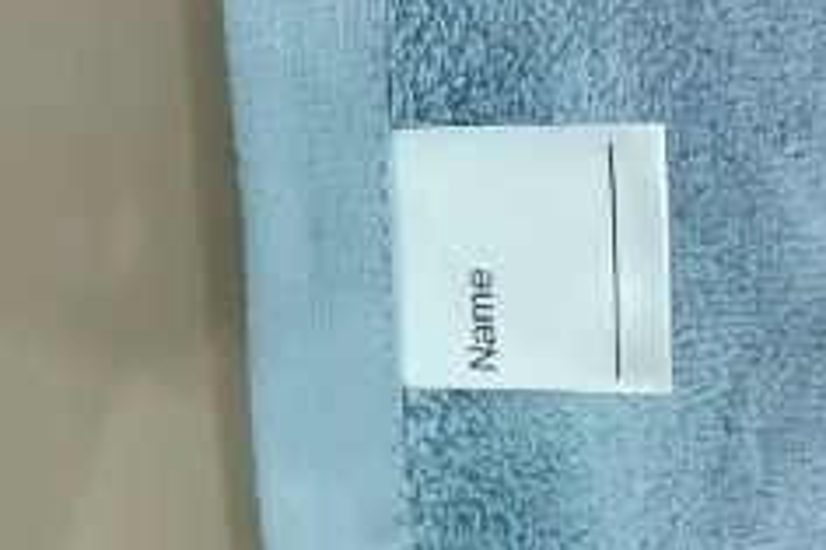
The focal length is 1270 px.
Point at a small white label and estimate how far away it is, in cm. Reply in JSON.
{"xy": [533, 225], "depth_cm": 14.5}
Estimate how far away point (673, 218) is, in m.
0.150
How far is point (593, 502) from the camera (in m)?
0.163
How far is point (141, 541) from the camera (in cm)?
16.1
